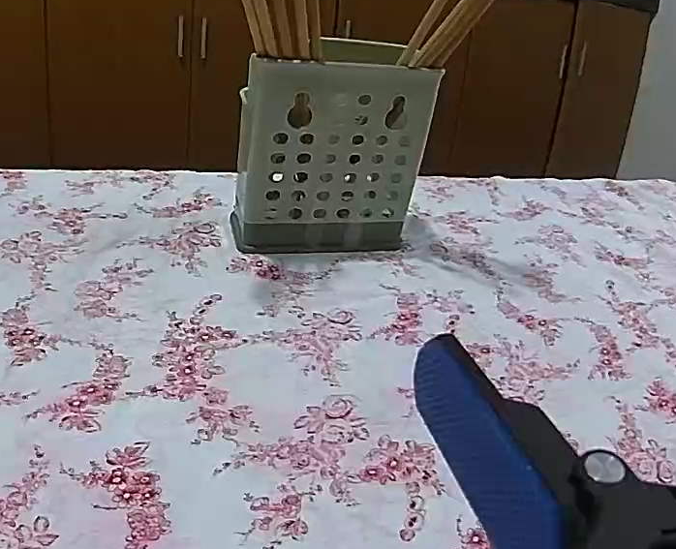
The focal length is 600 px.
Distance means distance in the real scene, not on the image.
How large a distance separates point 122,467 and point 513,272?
0.331m

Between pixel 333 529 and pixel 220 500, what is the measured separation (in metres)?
0.052

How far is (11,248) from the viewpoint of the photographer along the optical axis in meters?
0.375

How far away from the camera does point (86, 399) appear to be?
28.5 centimetres

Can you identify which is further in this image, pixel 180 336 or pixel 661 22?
pixel 661 22

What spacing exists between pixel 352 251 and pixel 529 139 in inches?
62.66

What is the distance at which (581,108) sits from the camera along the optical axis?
1.860m

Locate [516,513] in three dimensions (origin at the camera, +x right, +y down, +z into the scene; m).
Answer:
(0.030, 0.038, 0.088)

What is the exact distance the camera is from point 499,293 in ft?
1.442

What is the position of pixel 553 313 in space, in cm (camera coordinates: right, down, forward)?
(16.1, 3.3, 42.3)

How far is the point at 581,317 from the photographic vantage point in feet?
1.387

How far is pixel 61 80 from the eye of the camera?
1.356 m

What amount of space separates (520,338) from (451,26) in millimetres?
208

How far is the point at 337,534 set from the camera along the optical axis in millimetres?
250

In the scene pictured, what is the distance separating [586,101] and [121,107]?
1.489 meters

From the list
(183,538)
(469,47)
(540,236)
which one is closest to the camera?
(183,538)

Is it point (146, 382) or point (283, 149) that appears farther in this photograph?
point (283, 149)

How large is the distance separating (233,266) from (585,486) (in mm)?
351

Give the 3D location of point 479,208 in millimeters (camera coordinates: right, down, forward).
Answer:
(136, -57, 555)

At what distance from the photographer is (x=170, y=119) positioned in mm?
1505

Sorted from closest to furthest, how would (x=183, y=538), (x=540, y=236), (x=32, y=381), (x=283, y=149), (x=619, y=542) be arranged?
1. (x=619, y=542)
2. (x=183, y=538)
3. (x=32, y=381)
4. (x=283, y=149)
5. (x=540, y=236)

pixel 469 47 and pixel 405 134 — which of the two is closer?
pixel 405 134

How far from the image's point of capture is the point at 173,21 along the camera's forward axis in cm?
136.3
